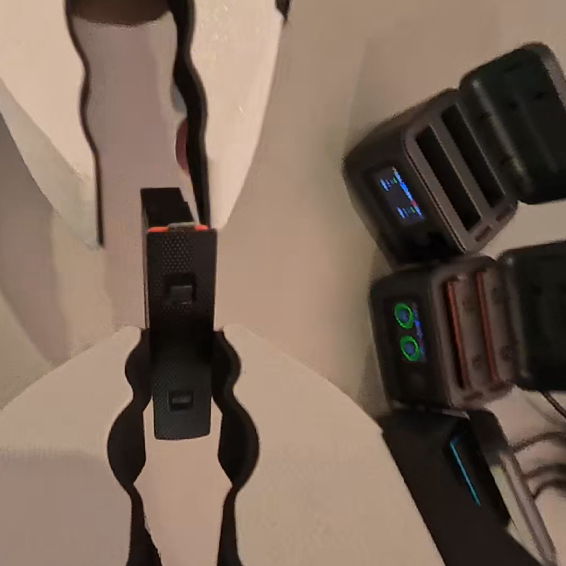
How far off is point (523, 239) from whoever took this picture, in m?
It's about 0.412 metres away.
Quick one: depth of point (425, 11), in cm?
It's about 38.3 centimetres away.
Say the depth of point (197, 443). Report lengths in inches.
11.3 inches from the camera.
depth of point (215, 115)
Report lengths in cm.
About 15.6 centimetres from the camera.
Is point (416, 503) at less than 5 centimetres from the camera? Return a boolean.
False
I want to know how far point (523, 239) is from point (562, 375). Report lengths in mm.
My estimate is 116 millimetres.
